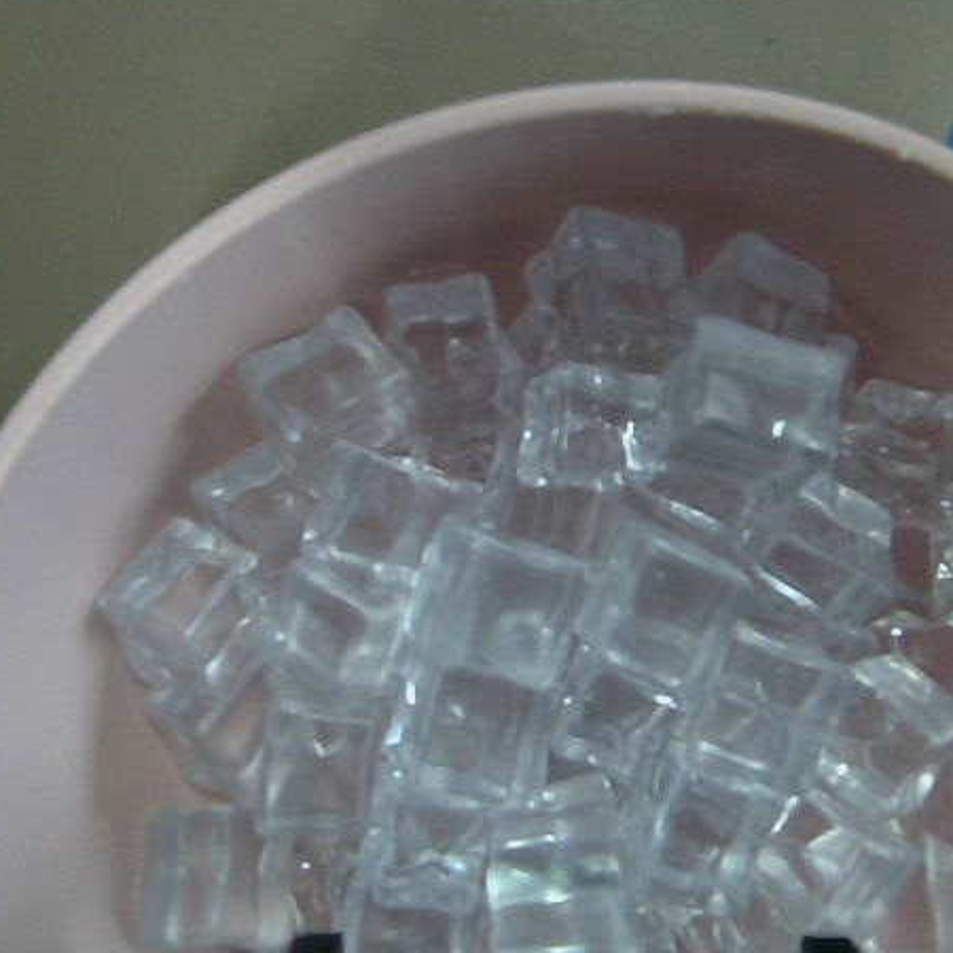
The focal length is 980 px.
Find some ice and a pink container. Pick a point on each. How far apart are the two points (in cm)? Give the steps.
Ice: pixel (494, 608), depth ≈ 16.9 cm
Pink container: pixel (28, 771), depth ≈ 15.6 cm
Gap in the image plane ≈ 7.8 cm
Depth gap = 16.9 - 15.6 = 1.3 cm
Straight-line distance = sqrt(gap in the image plane^2 + depth gap^2) = sqrt(7.8^2 + 1.3^2) = 7.9 cm
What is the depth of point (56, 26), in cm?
20.8
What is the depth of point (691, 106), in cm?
12.4
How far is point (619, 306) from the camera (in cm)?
16.8
